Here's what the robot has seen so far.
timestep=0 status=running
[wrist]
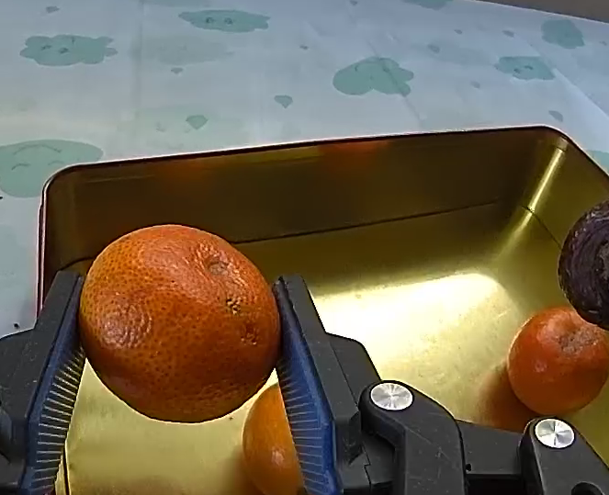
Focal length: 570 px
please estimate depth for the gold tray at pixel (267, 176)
21.8 centimetres
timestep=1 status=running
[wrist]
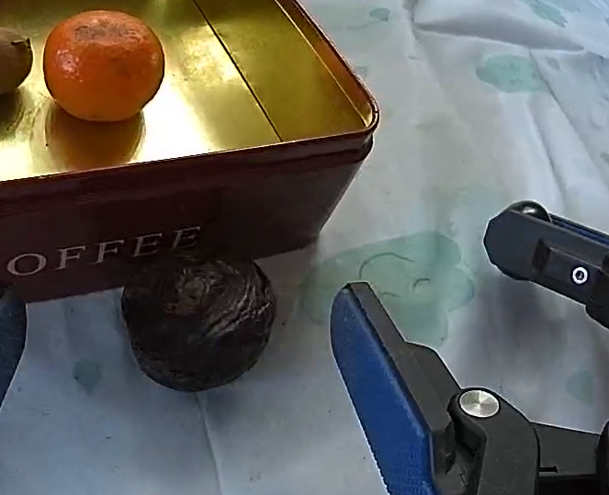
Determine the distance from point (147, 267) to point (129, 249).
0.7 centimetres
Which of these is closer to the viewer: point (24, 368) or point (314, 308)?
Point (24, 368)
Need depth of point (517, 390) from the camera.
18.4 centimetres
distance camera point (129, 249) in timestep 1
13.8 centimetres
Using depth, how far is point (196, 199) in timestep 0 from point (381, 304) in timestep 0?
8.6 centimetres
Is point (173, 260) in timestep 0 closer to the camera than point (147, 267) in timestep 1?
Yes
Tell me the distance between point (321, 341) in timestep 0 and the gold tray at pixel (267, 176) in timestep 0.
12.4 centimetres
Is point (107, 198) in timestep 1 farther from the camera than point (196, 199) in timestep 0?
No
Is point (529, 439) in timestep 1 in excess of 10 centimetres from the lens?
No
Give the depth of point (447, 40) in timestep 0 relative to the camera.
44.4 centimetres
